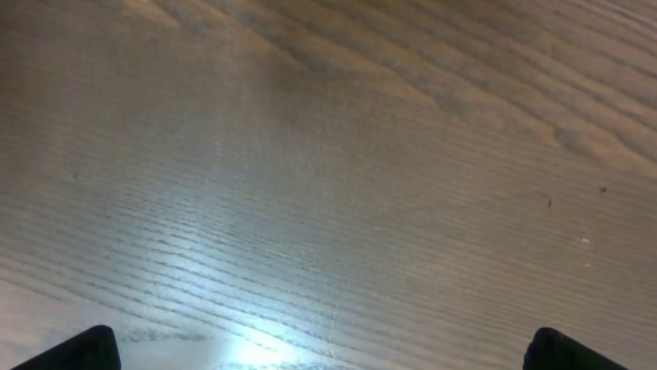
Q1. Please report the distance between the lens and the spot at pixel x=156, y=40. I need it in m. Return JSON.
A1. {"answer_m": 0.25}

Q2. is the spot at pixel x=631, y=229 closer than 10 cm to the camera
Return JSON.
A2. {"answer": false}

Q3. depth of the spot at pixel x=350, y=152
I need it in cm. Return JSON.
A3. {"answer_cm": 27}

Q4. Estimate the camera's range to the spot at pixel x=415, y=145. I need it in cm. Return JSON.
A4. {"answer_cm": 27}

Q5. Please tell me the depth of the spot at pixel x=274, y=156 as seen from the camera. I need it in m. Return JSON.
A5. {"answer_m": 0.26}

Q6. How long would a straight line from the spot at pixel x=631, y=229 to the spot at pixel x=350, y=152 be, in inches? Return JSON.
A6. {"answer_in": 8}

